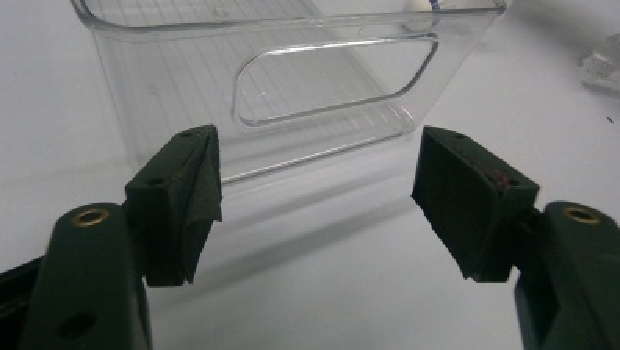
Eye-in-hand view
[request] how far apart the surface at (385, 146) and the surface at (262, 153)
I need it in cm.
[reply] 7.2
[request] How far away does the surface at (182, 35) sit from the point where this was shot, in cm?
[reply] 8.0
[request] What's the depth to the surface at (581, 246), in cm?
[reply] 6.4
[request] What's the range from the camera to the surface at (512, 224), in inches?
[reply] 3.0
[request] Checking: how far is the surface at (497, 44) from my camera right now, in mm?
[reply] 306
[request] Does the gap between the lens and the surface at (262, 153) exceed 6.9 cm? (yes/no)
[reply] yes
